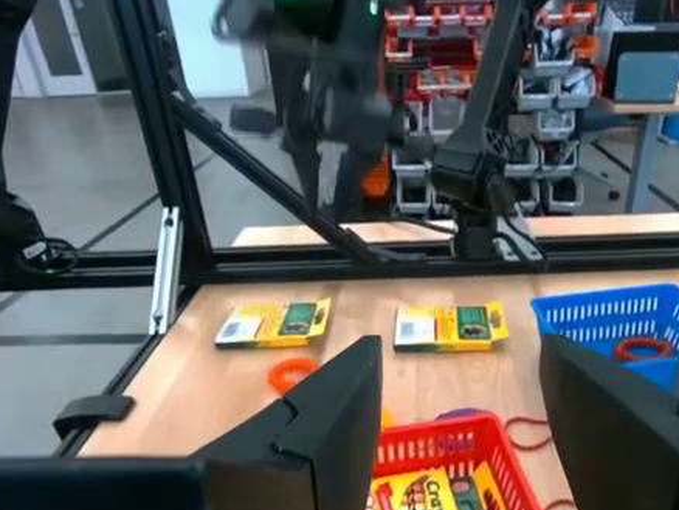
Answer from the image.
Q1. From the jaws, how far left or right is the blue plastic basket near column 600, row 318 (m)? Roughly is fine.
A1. Right 0.18m.

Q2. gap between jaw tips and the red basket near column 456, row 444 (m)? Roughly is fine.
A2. 0.27m.

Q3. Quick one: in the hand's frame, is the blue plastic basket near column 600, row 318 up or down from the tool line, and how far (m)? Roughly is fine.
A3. Down 0.17m.

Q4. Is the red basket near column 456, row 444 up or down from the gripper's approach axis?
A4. Down.

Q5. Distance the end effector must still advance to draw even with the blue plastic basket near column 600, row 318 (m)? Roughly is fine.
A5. 0.36m.

